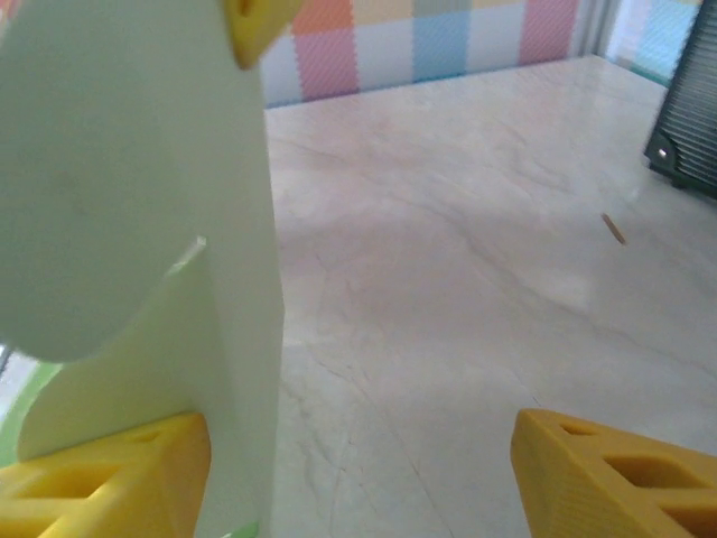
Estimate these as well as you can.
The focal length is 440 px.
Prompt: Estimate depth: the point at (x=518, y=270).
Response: approximately 0.327 m

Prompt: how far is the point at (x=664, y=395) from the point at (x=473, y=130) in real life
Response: approximately 0.353 m

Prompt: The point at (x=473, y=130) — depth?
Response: approximately 0.508 m

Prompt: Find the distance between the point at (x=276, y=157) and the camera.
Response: approximately 0.502 m

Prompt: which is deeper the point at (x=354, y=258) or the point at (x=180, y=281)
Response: the point at (x=354, y=258)

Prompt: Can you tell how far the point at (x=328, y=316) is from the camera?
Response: approximately 0.311 m

